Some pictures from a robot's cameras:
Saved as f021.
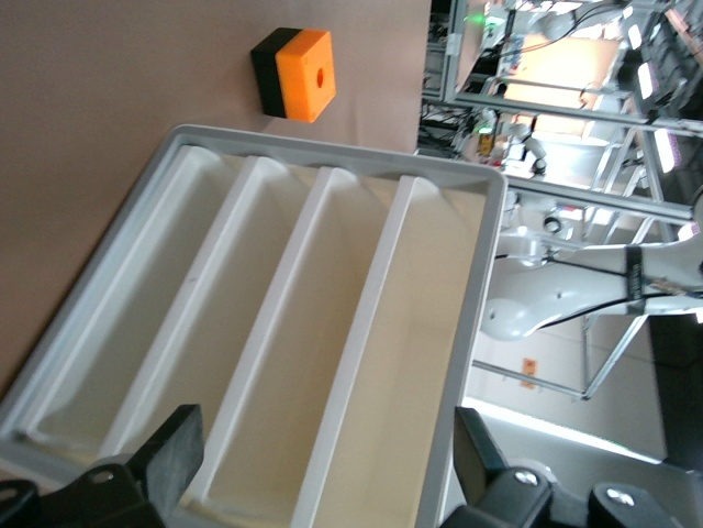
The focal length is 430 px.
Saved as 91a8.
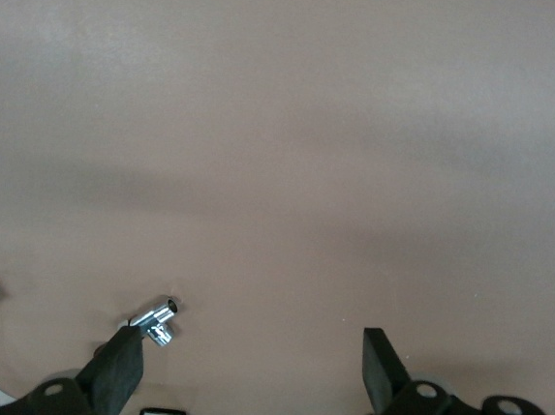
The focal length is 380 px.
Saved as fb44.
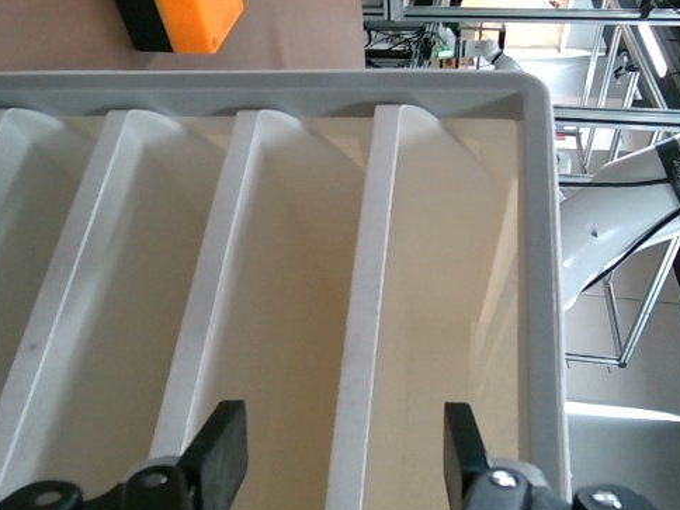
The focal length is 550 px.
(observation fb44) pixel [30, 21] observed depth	0.322 m
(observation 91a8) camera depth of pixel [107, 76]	0.305 m
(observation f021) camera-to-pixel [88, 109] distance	0.299 m
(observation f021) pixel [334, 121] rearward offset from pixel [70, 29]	0.436 m
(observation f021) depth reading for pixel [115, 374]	0.318 m
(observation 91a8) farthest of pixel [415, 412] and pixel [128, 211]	Pixel [128, 211]
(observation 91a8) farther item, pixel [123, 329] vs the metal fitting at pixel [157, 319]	The metal fitting at pixel [157, 319]
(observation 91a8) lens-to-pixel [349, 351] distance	0.394 m
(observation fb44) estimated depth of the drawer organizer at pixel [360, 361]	0.200 m
